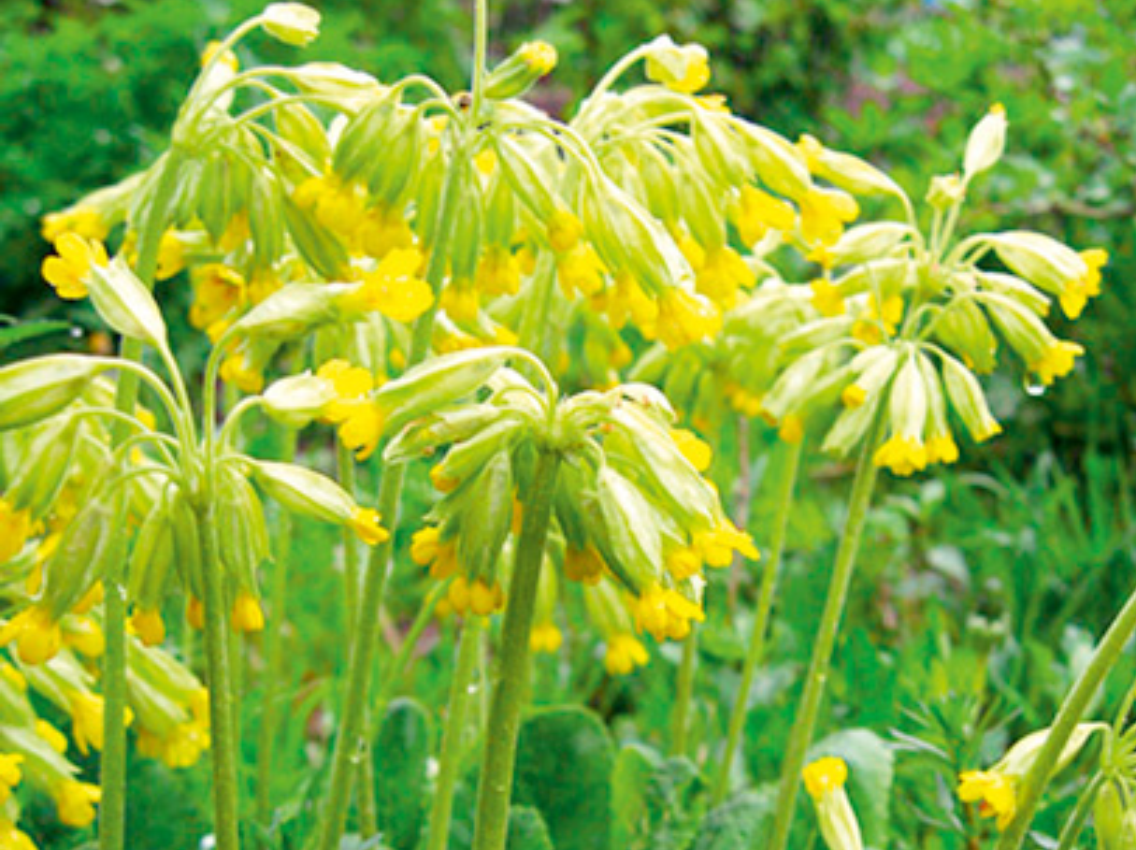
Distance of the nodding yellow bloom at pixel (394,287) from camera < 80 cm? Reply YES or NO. YES
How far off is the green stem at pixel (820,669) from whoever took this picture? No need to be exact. Roughly 45 cm
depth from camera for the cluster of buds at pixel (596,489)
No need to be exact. Roughly 35 cm
